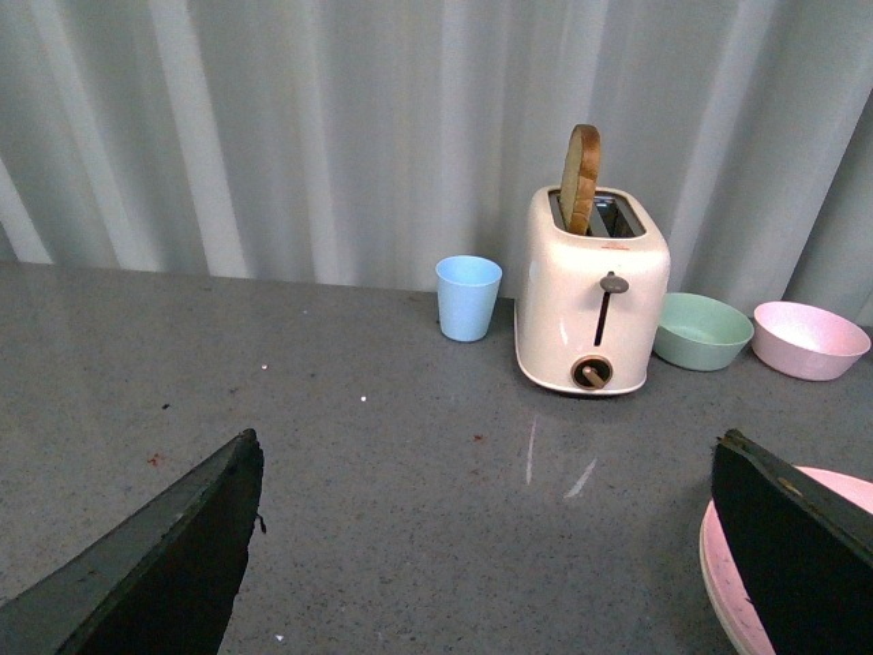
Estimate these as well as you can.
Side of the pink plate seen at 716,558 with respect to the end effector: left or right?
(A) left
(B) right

B

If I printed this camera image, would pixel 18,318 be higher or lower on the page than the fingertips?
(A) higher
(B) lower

A

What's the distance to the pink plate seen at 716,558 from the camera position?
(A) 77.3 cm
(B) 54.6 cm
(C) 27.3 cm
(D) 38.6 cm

D

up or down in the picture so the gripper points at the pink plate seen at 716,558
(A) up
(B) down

B

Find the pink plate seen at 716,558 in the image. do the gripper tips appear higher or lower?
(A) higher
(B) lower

A

